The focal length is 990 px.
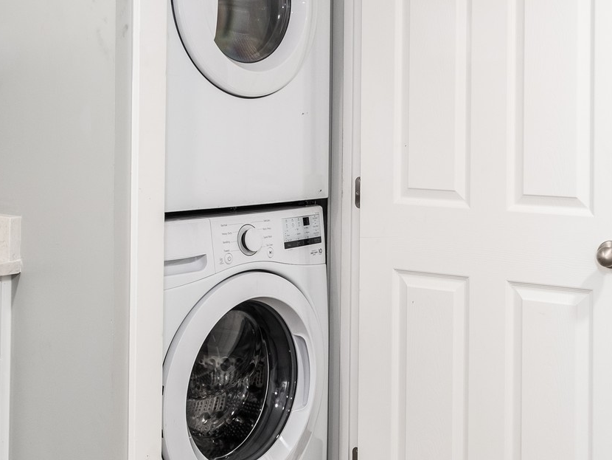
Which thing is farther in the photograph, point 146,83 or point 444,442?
point 444,442

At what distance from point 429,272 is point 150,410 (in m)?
0.85

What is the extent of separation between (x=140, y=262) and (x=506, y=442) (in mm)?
1053

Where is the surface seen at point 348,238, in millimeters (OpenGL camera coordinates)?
(118, -26, -2753)

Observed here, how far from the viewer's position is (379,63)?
2.65 m

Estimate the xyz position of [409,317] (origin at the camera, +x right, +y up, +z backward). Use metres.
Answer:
(0.28, -0.23, -2.62)

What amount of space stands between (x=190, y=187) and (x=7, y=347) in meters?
0.56

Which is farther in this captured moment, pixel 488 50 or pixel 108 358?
pixel 488 50

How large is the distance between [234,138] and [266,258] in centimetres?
32

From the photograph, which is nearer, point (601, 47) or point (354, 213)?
point (601, 47)

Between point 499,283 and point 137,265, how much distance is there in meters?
0.93

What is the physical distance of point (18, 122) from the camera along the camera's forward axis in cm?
224

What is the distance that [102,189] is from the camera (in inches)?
80.9

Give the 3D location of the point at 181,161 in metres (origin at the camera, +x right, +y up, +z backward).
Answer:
(-0.29, 0.16, -2.35)

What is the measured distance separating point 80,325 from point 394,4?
1.17m

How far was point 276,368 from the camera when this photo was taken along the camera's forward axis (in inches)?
107

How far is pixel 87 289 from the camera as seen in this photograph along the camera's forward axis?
210 centimetres

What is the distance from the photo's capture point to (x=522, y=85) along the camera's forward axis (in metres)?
2.42

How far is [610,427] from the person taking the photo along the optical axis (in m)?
2.33

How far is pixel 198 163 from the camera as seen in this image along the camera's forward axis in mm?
2389

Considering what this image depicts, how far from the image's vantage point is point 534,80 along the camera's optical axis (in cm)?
240
